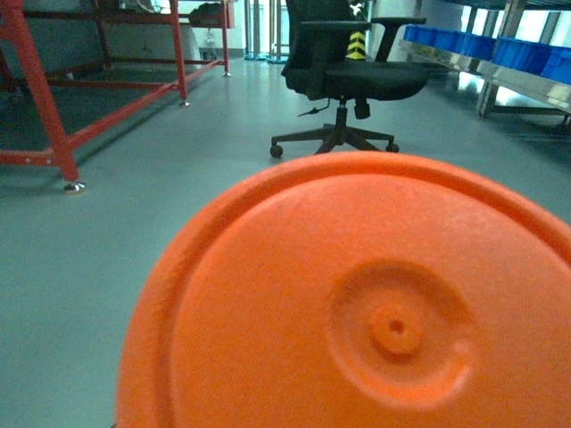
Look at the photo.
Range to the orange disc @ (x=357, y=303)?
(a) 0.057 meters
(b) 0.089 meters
(b)
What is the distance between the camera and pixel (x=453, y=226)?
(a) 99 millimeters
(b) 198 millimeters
(a)
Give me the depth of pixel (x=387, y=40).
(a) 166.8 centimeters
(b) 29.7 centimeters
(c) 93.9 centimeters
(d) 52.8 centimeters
(a)
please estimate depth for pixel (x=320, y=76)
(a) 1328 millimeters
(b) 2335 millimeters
(a)
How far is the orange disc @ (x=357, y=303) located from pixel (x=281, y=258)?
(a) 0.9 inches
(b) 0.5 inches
(a)
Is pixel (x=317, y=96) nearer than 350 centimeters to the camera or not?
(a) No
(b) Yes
(b)
